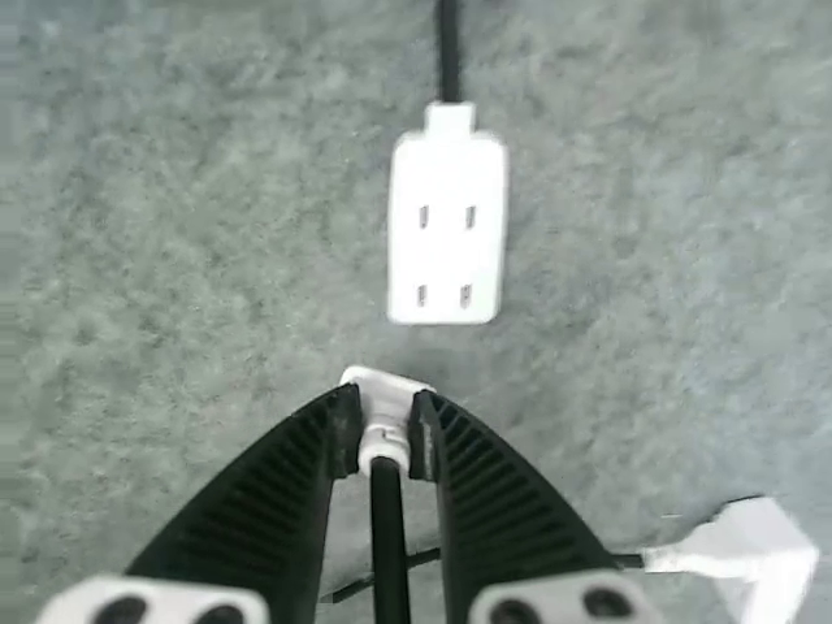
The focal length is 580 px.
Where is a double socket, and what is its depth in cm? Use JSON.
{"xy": [445, 234], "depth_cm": 15.1}
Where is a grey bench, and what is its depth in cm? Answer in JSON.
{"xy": [157, 195], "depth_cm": 15.8}
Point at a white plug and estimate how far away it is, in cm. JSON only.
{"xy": [380, 394], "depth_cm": 14.1}
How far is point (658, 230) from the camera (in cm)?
17.5
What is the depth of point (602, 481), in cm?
22.0
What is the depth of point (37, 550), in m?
0.206
